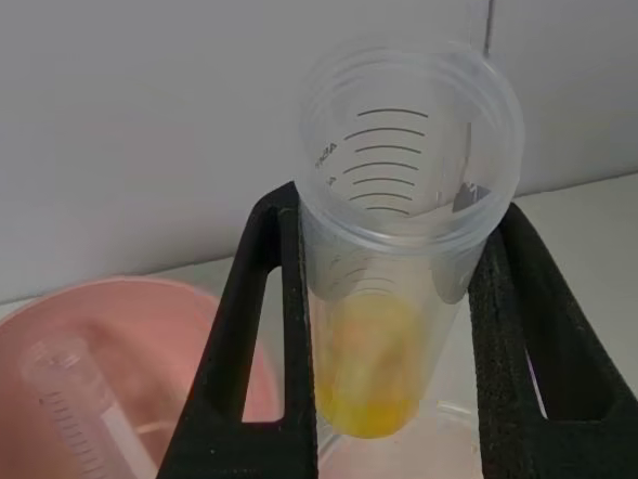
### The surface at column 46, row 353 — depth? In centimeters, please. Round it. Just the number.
33

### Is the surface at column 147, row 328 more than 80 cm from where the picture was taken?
No.

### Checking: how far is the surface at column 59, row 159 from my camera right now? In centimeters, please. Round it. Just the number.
35

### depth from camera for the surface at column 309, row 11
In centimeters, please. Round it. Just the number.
32

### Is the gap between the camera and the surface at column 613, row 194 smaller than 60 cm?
Yes.

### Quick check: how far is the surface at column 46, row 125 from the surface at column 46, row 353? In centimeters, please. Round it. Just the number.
11

